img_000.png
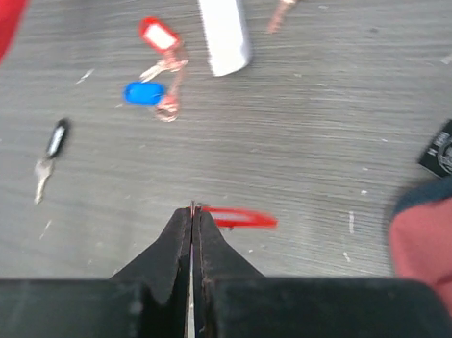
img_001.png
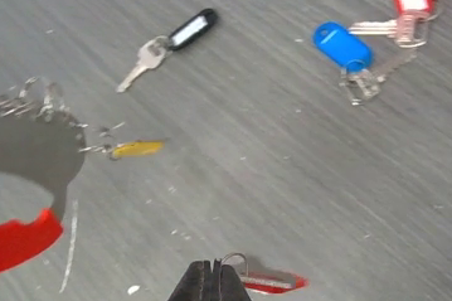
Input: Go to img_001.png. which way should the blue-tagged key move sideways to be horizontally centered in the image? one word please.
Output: Left
